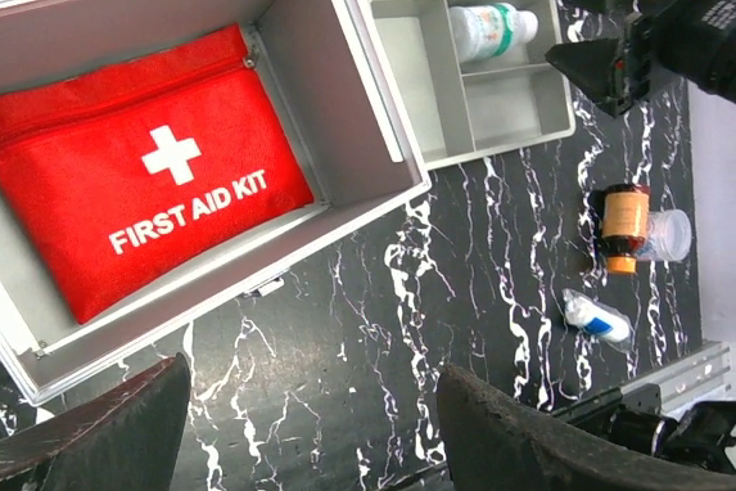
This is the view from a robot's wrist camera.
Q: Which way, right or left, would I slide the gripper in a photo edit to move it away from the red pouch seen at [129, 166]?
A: right
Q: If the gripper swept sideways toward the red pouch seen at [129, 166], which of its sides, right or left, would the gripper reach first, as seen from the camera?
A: right
